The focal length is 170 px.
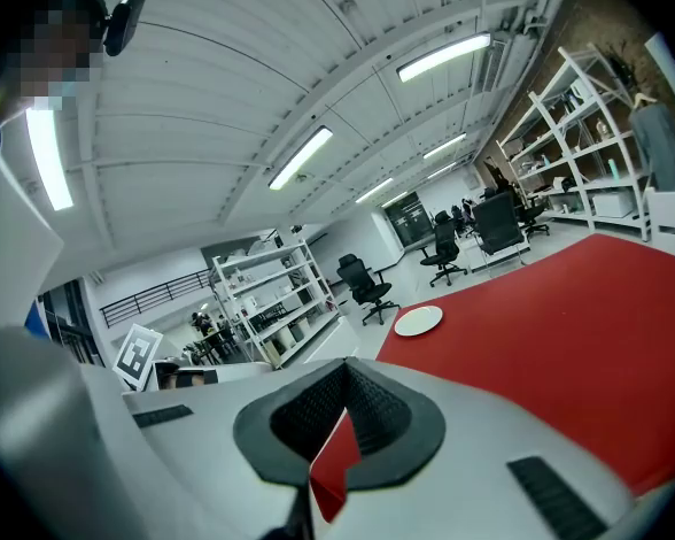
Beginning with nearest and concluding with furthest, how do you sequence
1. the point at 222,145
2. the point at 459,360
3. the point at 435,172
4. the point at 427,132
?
1. the point at 459,360
2. the point at 222,145
3. the point at 427,132
4. the point at 435,172

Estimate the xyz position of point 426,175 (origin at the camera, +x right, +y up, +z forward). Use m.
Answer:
(2.579, 2.804, 4.383)

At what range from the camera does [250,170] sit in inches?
81.69

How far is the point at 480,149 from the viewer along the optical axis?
3516mm

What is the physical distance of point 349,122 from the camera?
215.0 centimetres

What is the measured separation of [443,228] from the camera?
253.6 centimetres

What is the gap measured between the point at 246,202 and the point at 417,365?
351.5 centimetres

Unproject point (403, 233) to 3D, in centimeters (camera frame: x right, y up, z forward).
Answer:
(189.9, 105.5, 475.1)

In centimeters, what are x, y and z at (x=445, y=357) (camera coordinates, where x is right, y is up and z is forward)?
(22.3, -18.1, 29.6)

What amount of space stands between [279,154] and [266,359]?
9.516 ft

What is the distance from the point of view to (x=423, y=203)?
4544 mm

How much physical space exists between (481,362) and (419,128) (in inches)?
166.60

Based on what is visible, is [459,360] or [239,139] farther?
[239,139]

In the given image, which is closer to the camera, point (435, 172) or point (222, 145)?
point (222, 145)

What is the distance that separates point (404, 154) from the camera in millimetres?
3731

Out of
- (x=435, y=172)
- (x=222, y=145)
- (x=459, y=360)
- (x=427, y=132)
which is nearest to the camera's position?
(x=459, y=360)

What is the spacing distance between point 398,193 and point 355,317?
12.557 ft

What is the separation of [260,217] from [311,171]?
5.110 ft

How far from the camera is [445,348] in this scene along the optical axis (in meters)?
0.32

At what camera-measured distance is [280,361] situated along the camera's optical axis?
231.6 cm

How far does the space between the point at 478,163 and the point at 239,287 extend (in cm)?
671.5

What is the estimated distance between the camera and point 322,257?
5.33 meters
